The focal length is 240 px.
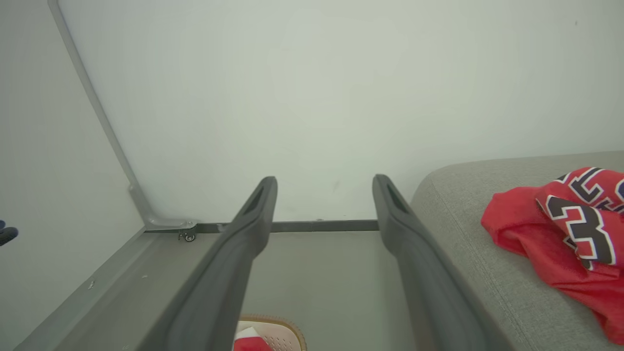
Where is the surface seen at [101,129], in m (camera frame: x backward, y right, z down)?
(-0.847, -0.763, -0.236)

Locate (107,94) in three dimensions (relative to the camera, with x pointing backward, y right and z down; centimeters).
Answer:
(-80.8, -70.8, -34.5)

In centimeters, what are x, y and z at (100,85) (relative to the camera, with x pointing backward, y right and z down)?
(-79.6, -72.6, -37.5)

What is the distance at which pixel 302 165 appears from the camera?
0.826 m

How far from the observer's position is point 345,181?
0.832 m

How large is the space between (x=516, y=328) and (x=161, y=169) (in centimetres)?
107.4

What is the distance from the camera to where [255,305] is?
718 mm

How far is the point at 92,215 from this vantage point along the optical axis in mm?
787

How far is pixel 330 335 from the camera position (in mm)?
620

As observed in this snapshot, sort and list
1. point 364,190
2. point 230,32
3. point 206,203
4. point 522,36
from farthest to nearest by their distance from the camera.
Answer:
point 206,203, point 364,190, point 230,32, point 522,36

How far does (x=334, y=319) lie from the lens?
655 millimetres

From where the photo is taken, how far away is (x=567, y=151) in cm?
65.7

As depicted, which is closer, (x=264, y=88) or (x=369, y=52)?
(x=369, y=52)

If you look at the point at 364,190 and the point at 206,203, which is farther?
the point at 206,203

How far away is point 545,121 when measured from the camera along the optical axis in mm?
630

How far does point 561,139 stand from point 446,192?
1.633 ft

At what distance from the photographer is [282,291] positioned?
0.747 metres

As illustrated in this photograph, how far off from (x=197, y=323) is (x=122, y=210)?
109.1cm

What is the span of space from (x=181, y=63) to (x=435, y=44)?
709mm

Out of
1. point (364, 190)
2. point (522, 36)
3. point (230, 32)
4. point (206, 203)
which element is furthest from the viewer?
point (206, 203)

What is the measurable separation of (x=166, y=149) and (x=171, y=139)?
0.051 meters

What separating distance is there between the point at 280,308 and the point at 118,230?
67.5 cm

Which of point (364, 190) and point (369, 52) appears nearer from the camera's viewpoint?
point (369, 52)
